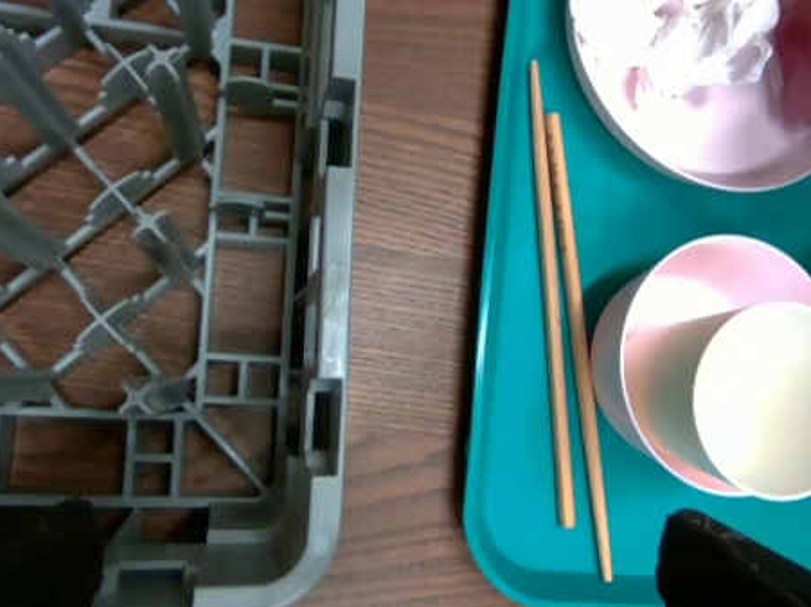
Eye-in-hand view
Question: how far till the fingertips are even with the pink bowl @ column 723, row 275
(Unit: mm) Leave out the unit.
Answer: 199

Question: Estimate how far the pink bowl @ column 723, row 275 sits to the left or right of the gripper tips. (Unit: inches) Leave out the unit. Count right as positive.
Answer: +6.7

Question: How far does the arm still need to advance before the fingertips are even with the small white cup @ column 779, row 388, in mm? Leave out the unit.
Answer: 122

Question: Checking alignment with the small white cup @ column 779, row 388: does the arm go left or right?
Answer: right

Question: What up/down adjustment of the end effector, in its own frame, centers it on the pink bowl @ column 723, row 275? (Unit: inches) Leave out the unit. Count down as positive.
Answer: +1.3

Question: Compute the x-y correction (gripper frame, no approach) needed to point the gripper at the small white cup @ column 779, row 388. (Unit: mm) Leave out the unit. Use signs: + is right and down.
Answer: +155, +49

